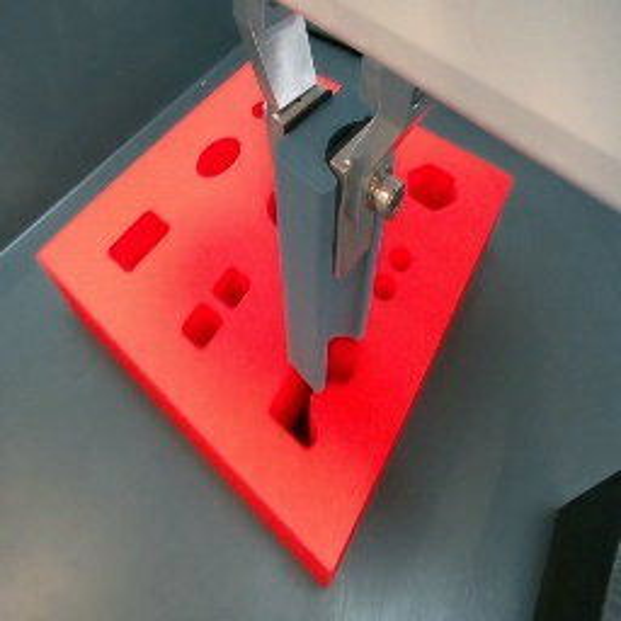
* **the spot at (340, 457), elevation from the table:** 0.049 metres
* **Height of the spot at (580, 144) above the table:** 0.187 metres
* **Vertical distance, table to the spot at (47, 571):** 0.000 metres
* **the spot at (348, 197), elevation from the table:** 0.142 metres
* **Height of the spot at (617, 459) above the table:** 0.000 metres
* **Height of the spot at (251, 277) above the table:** 0.049 metres
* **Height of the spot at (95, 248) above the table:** 0.049 metres
